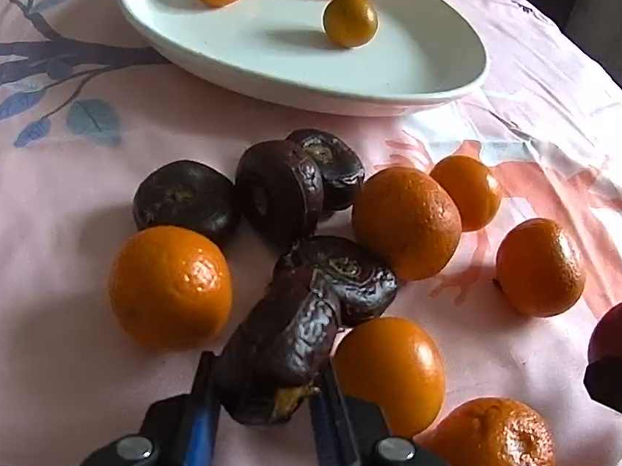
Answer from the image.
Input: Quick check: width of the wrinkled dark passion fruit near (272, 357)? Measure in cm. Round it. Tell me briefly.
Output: It's about 2cm across.
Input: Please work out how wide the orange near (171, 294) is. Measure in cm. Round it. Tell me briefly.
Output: 4cm, roughly.
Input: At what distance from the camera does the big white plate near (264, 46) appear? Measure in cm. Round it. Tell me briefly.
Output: Roughly 27cm.
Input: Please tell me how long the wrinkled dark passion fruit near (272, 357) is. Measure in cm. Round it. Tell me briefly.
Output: Probably 4cm.
